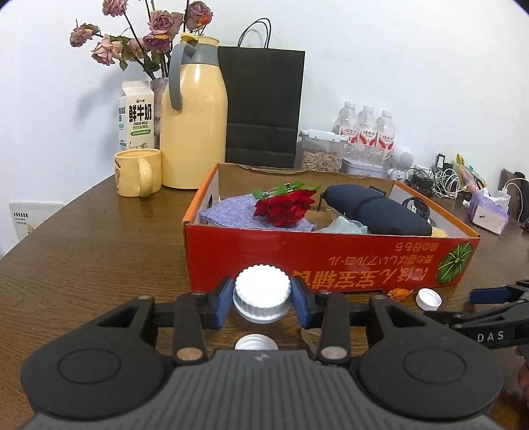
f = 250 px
Operator: Any idea how far the ridged white cap near 261,291 is from the red artificial flower near 285,209 in cm? Roughly is fine. Tell me briefly.
Robot: Roughly 11 centimeters in a straight line.
Operator: how long is the red artificial flower near 285,209 actually, not in the image
I need it in cm. Roughly is fine. Tell me briefly.
Robot: My estimate is 5 centimeters.
Operator: The box near 329,260 to the yellow mug near 136,167, how far in cm? Roughly is fine. Tell me briefly.
Robot: 36 centimeters or so.
Operator: So how far away from us is the box near 329,260 in this picture in cm? Roughly is fine. Tell me briefly.
Robot: Estimated at 20 centimeters.
